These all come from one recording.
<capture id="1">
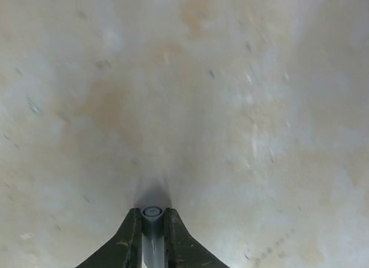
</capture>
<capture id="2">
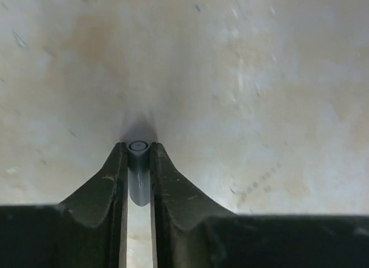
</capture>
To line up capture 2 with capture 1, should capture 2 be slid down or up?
down
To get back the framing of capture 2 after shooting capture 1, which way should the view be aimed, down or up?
down
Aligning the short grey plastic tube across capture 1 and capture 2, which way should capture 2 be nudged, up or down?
down
